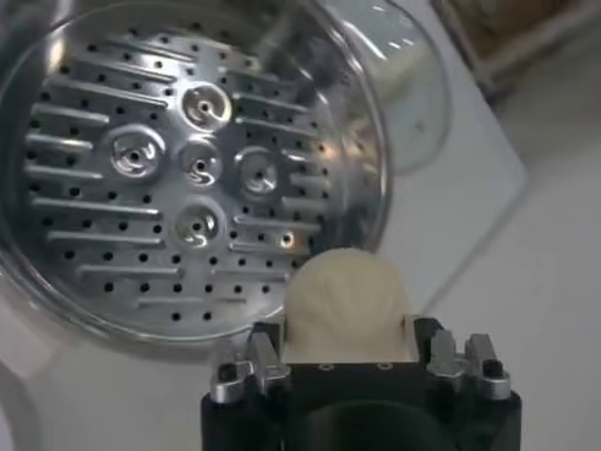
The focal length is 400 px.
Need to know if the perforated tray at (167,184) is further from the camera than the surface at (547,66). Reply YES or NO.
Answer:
NO
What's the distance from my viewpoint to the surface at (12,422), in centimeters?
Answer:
38.6 cm
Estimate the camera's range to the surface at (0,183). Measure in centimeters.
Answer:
28.7 cm
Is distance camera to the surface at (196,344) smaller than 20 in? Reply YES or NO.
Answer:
YES
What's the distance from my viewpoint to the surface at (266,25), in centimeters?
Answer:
36.6 cm
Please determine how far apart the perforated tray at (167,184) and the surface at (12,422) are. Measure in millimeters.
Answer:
272 mm
